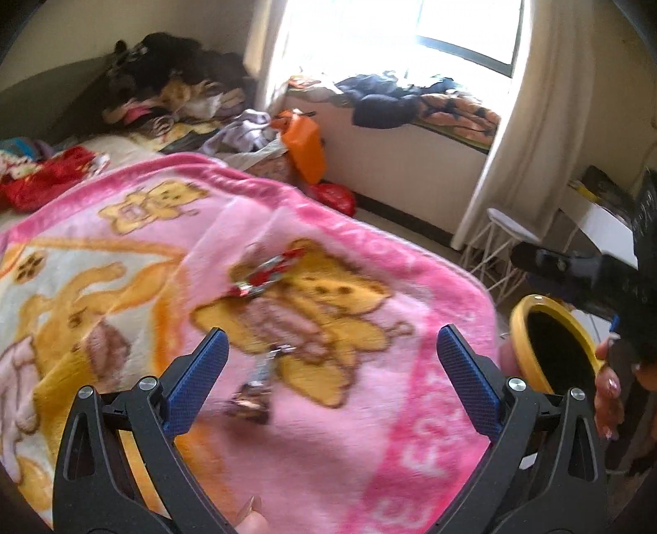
**Distance from the pink bear blanket at (370,412) to the spot at pixel (233,158)? A rough figure will do.**
About 133 cm.

**In terms of distance from the camera, does the darker wrapper at (252,395) exceed the spot at pixel (133,161)?**
Nope.

**I'm trying to tell which is farther from the camera, the orange bag at (304,142) or the pink bear blanket at (370,412).**
The orange bag.

**How far is the spot at pixel (234,162) from where the picture was taken? A rough figure will do.**
About 120 cm.

